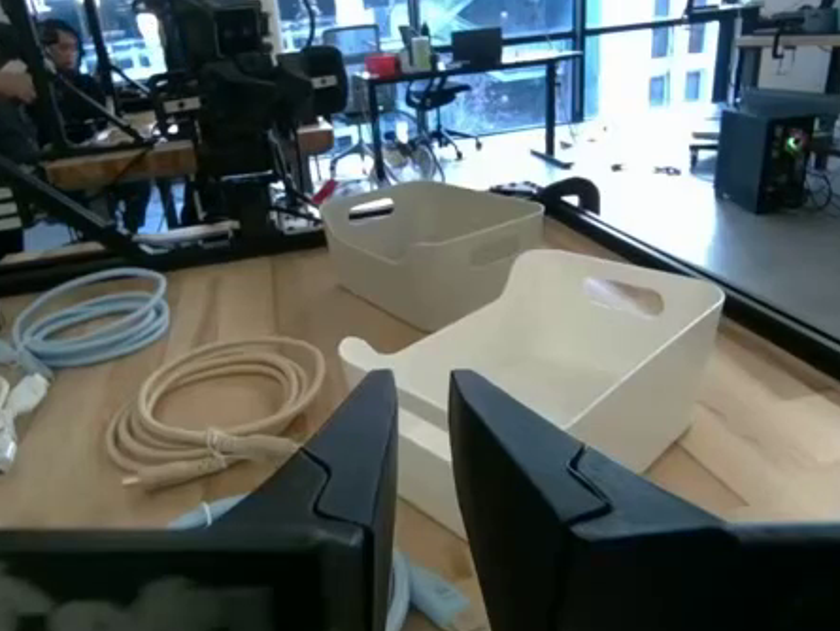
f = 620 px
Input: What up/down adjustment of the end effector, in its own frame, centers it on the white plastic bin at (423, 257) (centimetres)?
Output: 8.6 down
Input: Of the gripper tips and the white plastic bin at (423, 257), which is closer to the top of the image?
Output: the white plastic bin at (423, 257)
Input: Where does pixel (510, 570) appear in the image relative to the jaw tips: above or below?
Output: below
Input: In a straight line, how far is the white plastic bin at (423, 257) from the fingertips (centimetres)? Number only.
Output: 38.7
